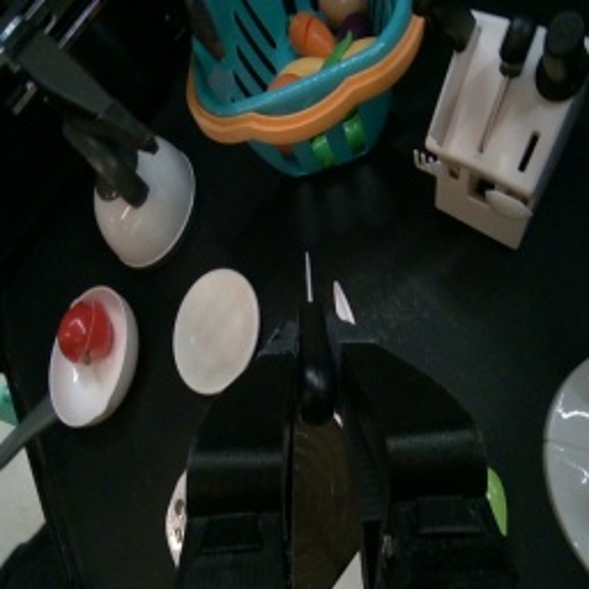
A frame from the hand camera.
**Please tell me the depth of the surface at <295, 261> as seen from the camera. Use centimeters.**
Roughly 33.6 cm

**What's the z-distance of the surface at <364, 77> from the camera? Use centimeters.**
Roughly 24.7 cm

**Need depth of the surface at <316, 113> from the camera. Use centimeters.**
Roughly 25.7 cm

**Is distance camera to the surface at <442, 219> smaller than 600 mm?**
Yes

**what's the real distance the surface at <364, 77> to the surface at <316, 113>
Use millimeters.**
Roughly 37 mm

